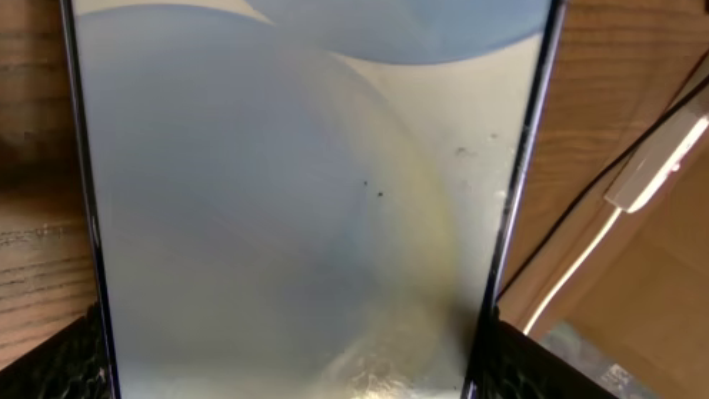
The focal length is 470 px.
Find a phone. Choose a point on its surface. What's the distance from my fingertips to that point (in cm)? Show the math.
Where the fingertips would meet: at (295, 341), depth ≈ 9.5 cm
Phone: at (309, 56), depth ≈ 6.7 cm
Ahead = object depth - fingertip depth = 6.7 - 9.5 = -2.8 cm
Right of the fingertips ≈ 0.2 cm
Down from the fingertips ≈ -5.1 cm
Distance = √(ahead² + right² + down²) = √((-2.8)² + 0.2² + (-5.1)²) = 5.8 cm
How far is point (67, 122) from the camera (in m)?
0.09
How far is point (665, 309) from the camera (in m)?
0.76
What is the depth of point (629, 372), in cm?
81.7
